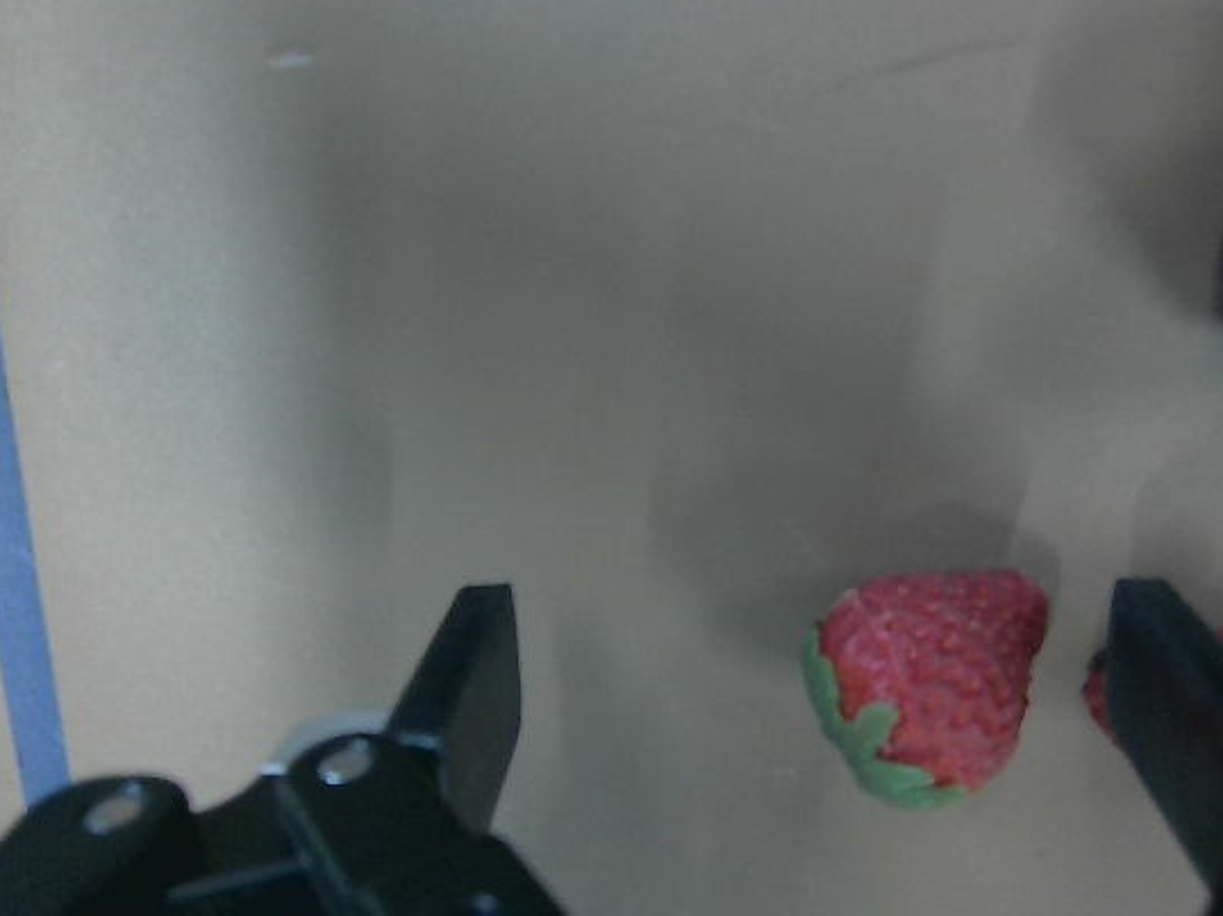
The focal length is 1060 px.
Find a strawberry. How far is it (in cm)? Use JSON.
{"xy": [914, 667], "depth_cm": 13.6}
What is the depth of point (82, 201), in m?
0.145
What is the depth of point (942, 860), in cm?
18.4
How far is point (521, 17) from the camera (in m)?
0.130
